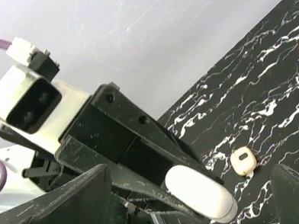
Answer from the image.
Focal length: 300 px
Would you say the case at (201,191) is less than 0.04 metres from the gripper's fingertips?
no
